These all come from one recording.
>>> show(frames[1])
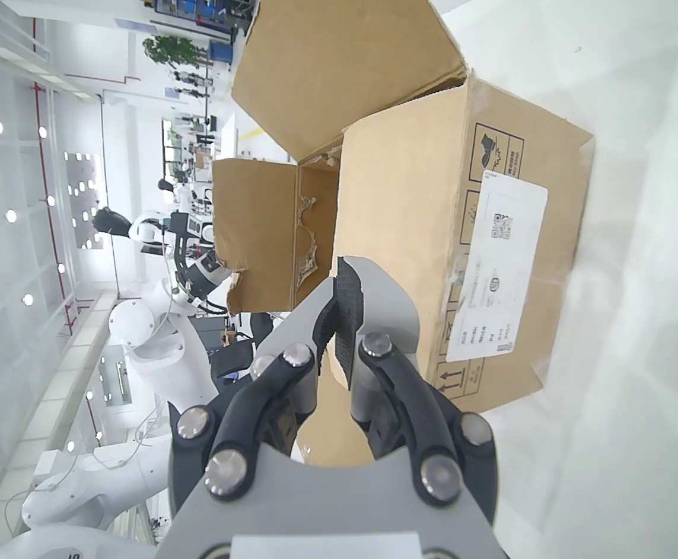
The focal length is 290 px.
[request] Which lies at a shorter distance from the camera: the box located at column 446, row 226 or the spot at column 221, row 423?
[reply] the spot at column 221, row 423
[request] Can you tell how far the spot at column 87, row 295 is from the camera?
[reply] approximately 597.8 centimetres
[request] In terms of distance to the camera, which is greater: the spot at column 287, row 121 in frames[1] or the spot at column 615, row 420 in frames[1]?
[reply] the spot at column 287, row 121 in frames[1]
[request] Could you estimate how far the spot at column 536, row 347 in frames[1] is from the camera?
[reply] approximately 24.2 centimetres
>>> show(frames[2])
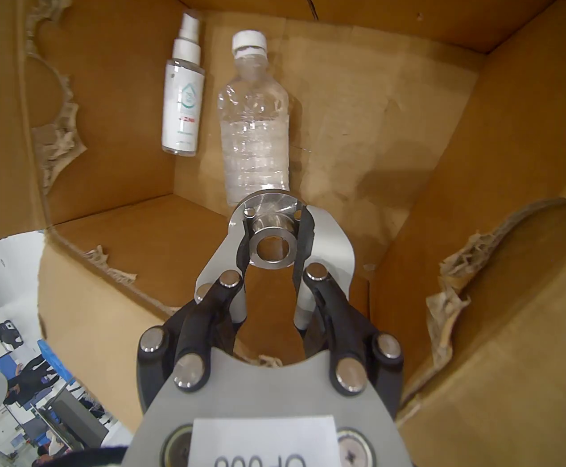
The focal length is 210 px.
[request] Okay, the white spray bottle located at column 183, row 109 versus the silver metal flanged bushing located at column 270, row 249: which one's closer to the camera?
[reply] the silver metal flanged bushing
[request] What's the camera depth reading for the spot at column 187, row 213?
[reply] approximately 26.4 centimetres
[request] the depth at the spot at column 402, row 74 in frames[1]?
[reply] approximately 17.7 centimetres
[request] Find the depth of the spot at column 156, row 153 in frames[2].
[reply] approximately 24.8 centimetres
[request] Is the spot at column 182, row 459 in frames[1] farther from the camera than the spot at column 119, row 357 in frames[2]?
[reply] nope
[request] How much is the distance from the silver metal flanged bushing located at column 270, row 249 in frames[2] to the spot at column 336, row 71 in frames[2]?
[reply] approximately 17.3 centimetres
